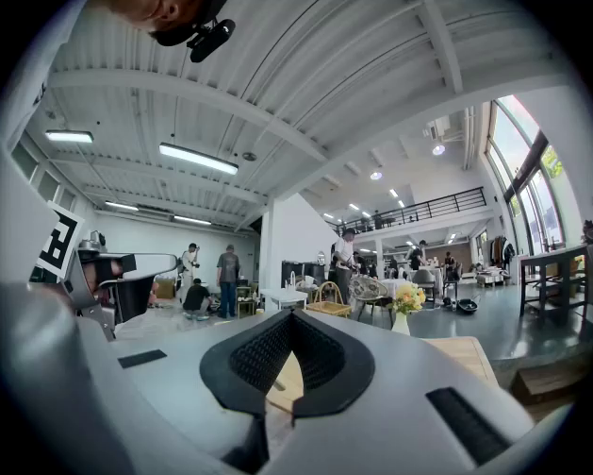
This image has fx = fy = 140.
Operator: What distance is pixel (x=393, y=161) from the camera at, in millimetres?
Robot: 5344
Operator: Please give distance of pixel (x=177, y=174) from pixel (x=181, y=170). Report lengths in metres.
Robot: 0.105
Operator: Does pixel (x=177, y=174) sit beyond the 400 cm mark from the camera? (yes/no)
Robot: no
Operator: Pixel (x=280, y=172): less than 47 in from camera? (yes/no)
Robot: no
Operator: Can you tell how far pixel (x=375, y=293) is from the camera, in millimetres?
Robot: 1501
